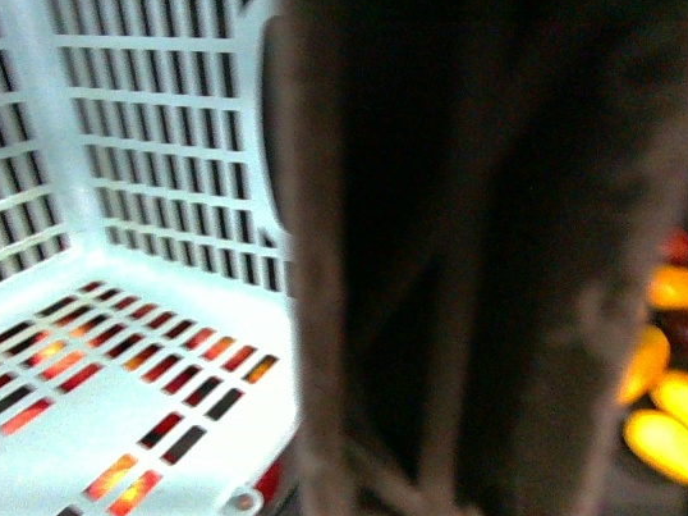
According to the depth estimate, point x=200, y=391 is 25.8 centimetres from the camera.
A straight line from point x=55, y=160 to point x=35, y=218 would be 3.9 centimetres long.
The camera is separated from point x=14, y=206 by 29.8 centimetres.
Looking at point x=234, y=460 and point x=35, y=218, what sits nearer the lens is point x=234, y=460.
